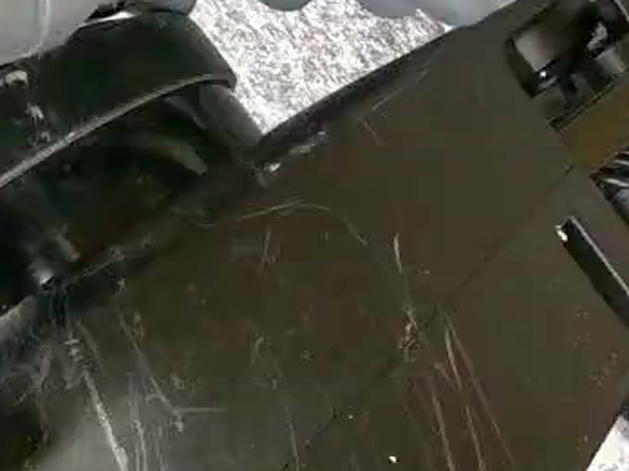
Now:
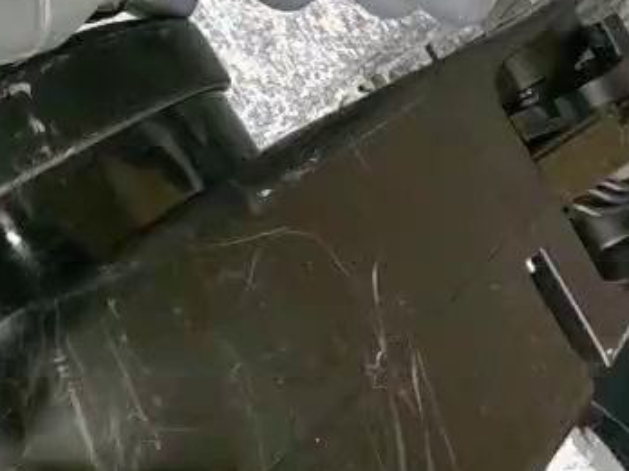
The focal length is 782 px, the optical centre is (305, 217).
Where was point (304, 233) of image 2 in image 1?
[318, 206]
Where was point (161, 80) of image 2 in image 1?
[160, 69]
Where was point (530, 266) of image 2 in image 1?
[561, 234]
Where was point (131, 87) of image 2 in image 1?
[130, 74]
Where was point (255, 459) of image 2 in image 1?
[284, 438]
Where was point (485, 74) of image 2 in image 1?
[492, 45]
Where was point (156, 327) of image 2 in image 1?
[170, 306]
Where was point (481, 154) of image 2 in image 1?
[497, 123]
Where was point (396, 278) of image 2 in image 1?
[420, 249]
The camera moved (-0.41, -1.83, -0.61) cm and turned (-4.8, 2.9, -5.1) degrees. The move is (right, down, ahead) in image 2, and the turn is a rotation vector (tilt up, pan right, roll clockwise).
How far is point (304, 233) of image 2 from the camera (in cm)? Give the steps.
Match in image 1: (318, 206)
Lens distortion: small
Without the rotation = (318, 206) rotated by (4.8, -2.9, 5.1) degrees = (282, 140)
Shift in y = 140 - 233 = -93 px
Pixels from centre = 140 - 217 = -77 px
Depth = (focal length * move down - pixels from centre * move ahead) / shift = (782 * (-1.83) - (-77) * (-0.61)) / (-93) = (-1431.06 - 46.97) / (-93) = -1478.03 / (-93) = 15.9 cm
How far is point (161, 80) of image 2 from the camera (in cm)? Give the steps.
Match in image 1: (160, 69)
Lens distortion: small
Without the rotation = (160, 69) rotated by (4.8, -2.9, 5.1) degrees = (132, -17)
Shift in y = -17 - 80 = -97 px
Pixels from centre = -17 - 217 = -234 px
Depth = (focal length * move down - pixels from centre * move ahead) / shift = (782 * (-1.83) - (-234) * (-0.61)) / (-97) = (-1431.06 - 142.74) / (-97) = -1573.8 / (-97) = 16.2 cm
